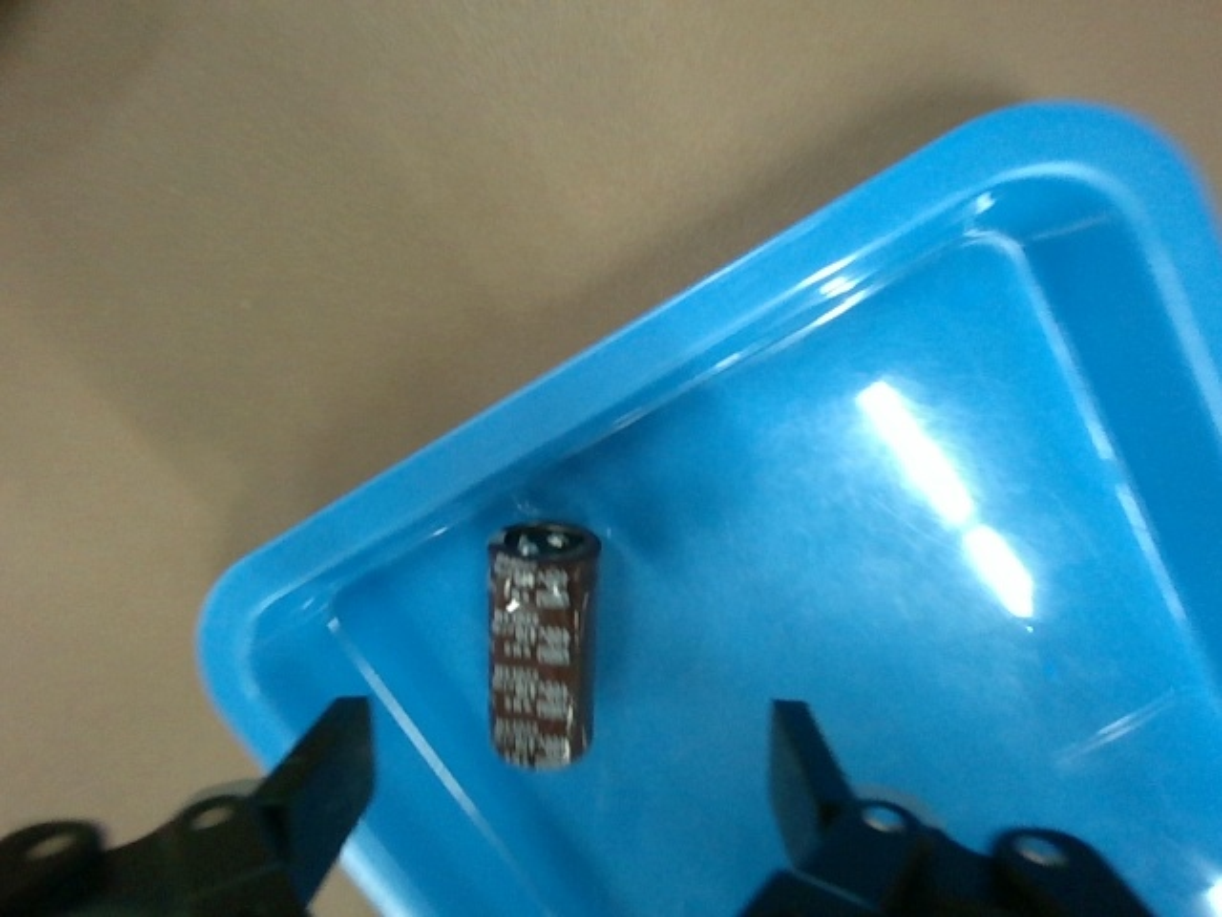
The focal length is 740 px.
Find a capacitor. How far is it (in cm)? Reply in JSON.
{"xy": [545, 646], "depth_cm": 19.0}
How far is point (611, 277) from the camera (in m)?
0.19
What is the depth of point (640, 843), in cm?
23.4
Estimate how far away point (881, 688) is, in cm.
21.2
